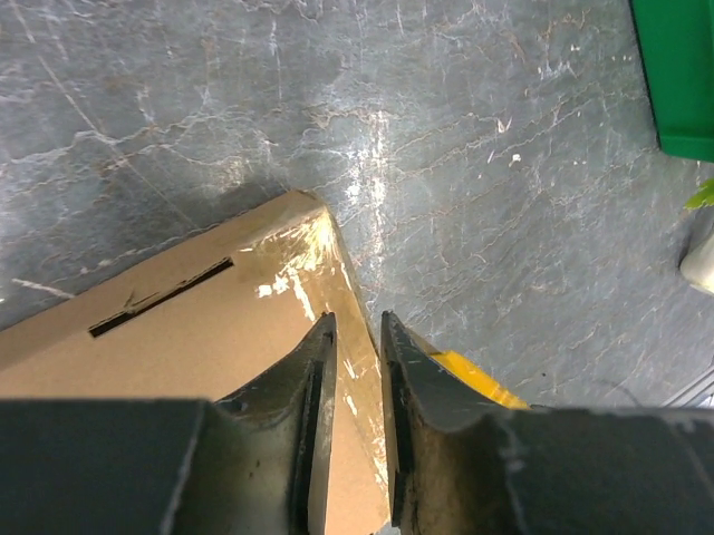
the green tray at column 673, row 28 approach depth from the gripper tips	0.21 m.
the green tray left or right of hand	Right.
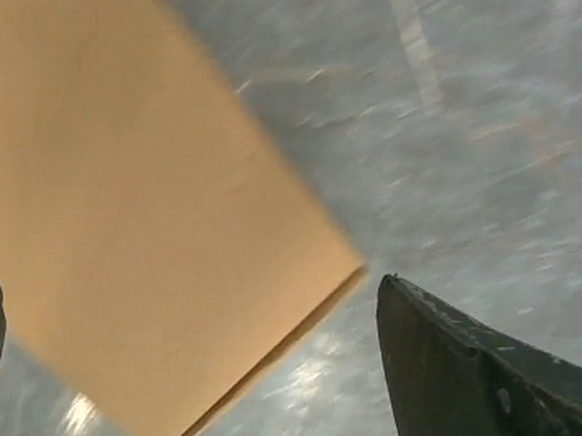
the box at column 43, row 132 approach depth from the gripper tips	0.09 m.
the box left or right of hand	Left.
